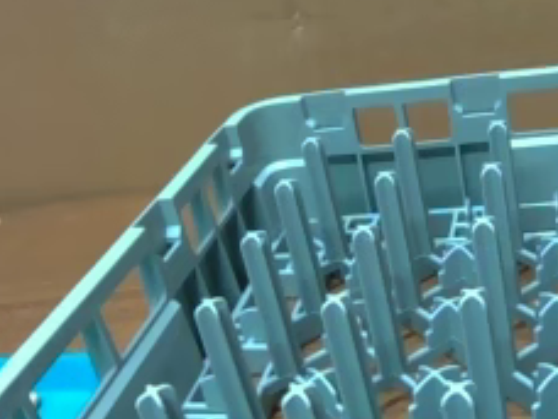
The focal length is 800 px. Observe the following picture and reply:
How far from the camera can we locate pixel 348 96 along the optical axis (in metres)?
0.484

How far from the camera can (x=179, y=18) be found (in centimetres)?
61.2

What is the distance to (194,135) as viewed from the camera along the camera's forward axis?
25.84 inches

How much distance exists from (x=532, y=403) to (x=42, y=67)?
0.481 metres

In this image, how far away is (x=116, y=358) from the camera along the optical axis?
13.69 inches

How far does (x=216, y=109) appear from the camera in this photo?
0.640m

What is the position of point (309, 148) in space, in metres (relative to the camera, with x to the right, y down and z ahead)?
(0.020, -0.037, 0.482)

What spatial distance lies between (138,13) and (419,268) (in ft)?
1.013

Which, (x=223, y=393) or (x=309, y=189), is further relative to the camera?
(x=309, y=189)

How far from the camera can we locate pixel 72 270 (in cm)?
59.1

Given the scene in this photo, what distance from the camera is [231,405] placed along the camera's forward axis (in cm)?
33.8

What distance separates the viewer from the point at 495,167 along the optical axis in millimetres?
436

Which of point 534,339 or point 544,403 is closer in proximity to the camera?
point 544,403

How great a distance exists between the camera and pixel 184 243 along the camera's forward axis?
0.412 meters

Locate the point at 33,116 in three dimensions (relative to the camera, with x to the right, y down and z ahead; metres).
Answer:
(-0.200, -0.077, 0.685)

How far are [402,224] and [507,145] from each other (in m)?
0.083

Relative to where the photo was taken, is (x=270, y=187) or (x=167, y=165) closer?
(x=270, y=187)

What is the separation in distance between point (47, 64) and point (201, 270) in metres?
0.308

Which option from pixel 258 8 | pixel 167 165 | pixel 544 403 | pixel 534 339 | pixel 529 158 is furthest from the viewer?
pixel 167 165

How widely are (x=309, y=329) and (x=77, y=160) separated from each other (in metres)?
0.338

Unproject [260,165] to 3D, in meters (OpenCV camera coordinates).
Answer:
(-0.010, -0.027, 0.498)

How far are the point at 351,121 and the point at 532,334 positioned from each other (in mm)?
173

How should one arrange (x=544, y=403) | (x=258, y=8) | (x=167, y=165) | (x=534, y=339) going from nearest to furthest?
1. (x=544, y=403)
2. (x=534, y=339)
3. (x=258, y=8)
4. (x=167, y=165)
